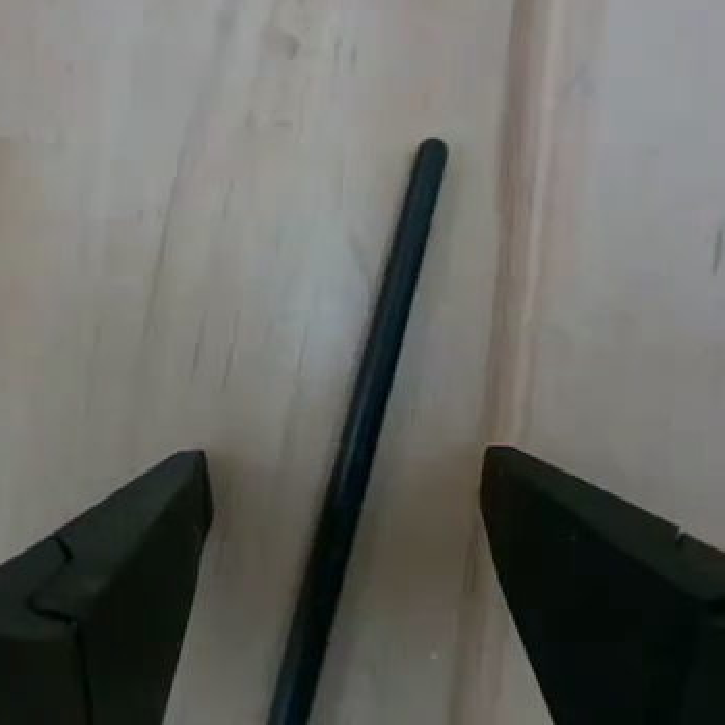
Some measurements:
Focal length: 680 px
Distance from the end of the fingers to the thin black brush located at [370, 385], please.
1.6 centimetres

